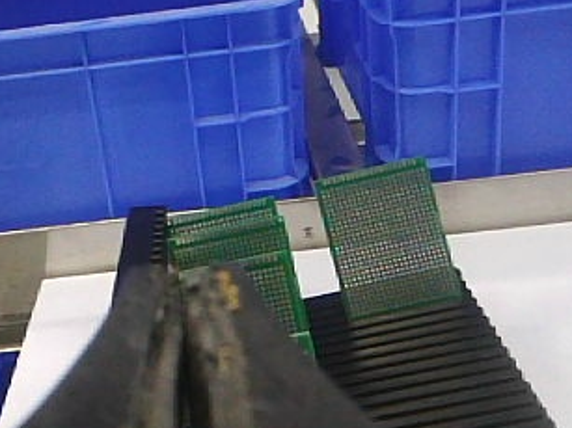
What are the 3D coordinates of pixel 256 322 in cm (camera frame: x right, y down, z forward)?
(-0.3, 1.2, 10.5)

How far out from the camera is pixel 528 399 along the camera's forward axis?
0.407 m

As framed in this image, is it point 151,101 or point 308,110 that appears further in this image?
point 308,110

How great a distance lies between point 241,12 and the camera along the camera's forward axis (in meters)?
0.559

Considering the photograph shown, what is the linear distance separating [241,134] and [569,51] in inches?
8.56

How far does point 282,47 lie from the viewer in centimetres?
58.4

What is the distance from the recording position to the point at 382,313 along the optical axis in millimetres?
488

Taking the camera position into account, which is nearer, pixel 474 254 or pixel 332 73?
pixel 474 254

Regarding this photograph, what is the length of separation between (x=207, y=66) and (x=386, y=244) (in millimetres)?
176

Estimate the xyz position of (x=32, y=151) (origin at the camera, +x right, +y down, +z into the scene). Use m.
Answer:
(-0.170, -0.041, 0.600)

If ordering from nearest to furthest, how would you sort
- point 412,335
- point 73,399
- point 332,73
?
point 73,399
point 412,335
point 332,73

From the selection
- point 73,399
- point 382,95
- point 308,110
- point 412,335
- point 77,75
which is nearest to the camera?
point 73,399

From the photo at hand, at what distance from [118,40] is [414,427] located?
0.300 metres

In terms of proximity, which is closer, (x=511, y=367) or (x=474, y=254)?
(x=511, y=367)

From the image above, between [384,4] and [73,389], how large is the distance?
0.527 metres

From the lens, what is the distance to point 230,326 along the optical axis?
0.104 m

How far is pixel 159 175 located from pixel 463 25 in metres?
0.223

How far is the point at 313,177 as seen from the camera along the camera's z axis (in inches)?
26.06

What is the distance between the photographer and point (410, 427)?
0.401 metres

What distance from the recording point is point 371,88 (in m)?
0.646

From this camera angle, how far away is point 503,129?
0.634 meters

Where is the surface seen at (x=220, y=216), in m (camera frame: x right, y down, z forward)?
(-0.035, 0.002, 0.487)

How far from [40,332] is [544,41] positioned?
36.9cm
